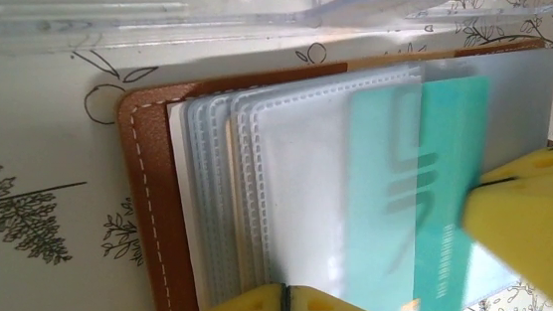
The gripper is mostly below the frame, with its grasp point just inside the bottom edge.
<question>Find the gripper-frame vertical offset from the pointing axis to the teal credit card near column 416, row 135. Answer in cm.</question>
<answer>You'd move 3.3 cm up.</answer>
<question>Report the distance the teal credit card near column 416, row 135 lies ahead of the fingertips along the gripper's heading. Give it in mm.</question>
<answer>29 mm.</answer>
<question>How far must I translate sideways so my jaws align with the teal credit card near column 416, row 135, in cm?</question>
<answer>3.6 cm right or so.</answer>
